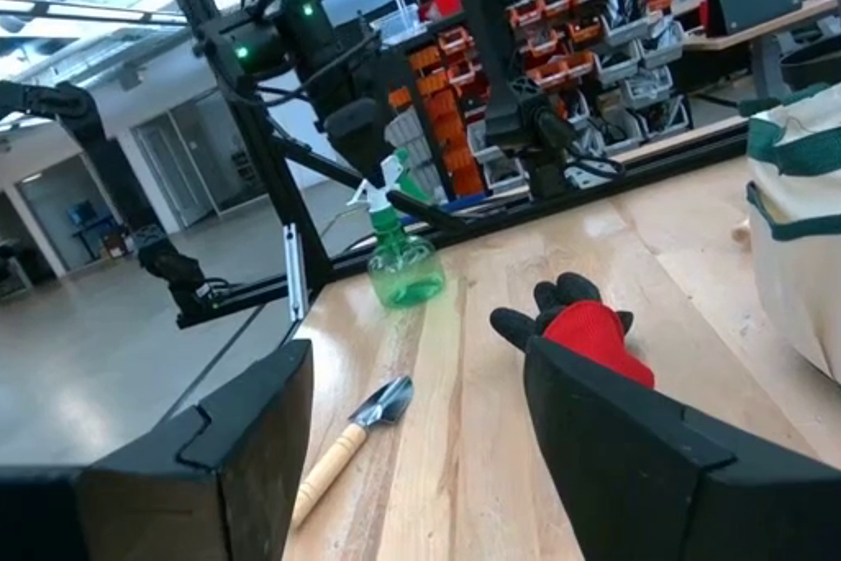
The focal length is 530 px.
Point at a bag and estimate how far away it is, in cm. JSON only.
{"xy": [815, 136], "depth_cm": 25.0}
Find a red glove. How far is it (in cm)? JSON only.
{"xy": [576, 322], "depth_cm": 34.2}
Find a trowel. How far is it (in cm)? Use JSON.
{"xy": [382, 410], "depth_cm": 43.9}
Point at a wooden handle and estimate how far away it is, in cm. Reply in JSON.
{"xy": [323, 473], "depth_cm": 38.3}
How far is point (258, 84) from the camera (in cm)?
55.2
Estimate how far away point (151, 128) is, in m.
4.782
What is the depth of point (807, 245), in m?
0.262
